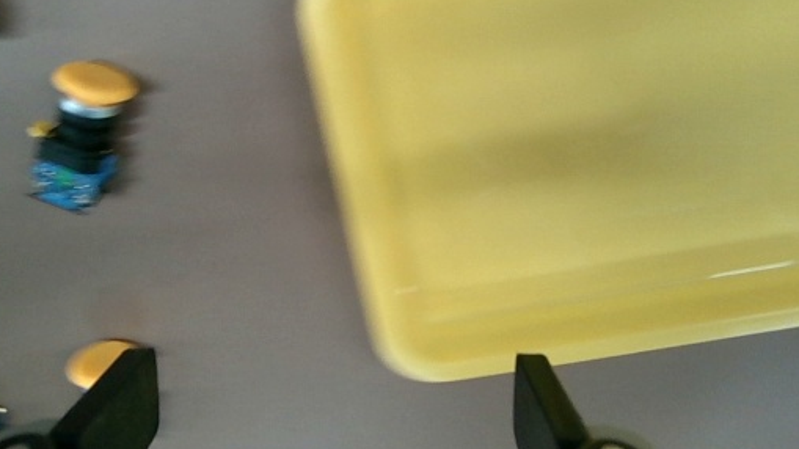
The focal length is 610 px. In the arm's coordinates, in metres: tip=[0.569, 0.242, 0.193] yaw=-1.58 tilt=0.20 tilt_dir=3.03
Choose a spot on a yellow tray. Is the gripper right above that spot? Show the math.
Yellow tray: pixel (600, 96)
Going straight down, the gripper lands at: (366, 149)
Offset right in the picture ~ 0.132 m
Offset up in the picture ~ 0.027 m
Picture right, in the arm's axes = (cos(yaw), sin(yaw)) = (cos(-1.58), sin(-1.58)) = (-0.009, -1.000)
Picture up, in the arm's axes = (-sin(yaw), cos(yaw)) = (1.000, -0.009)
Move = offset right * picture right + offset up * picture up = 0.132 * (-0.009, -1.000) + 0.027 * (1.000, -0.009) = (0.026, -0.132) m
Target = tip + move = (0.569, 0.242) + (0.026, -0.132) = (0.595, 0.110) m
Length of the move = sqrt(0.026**2 + (-0.132)**2) = 0.135 m
Lined up (within 0.02 m)? 0.135 >= 0.02, so no
